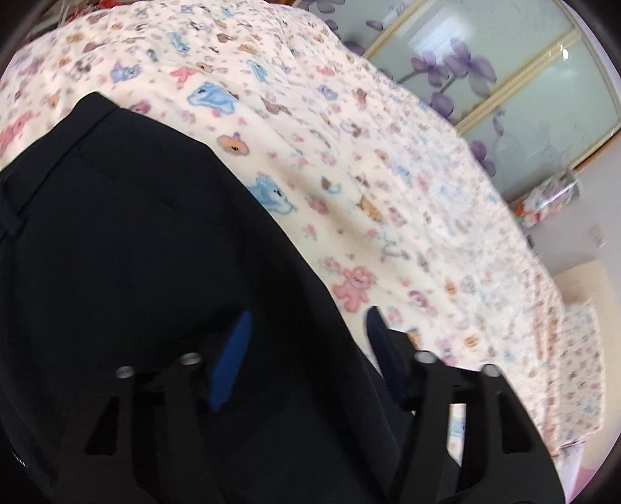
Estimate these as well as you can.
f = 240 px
[request] Looking at this photo, what's the depth of the spot at pixel column 416, row 99 in cm? Tell me briefly.
[reply] Roughly 64.5cm from the viewpoint.
[request] Estimate the real-world distance between the spot at pixel column 303, row 228 and the spot at pixel column 513, row 253. I need it in cm. Tell me briefly.
[reply] Around 77.8cm.
[request] How far would I have to move to get from the spot at pixel column 331, row 217 to the spot at pixel column 271, row 250 in a straight line in cm? Tell me briefly.
[reply] Just about 7.3cm.
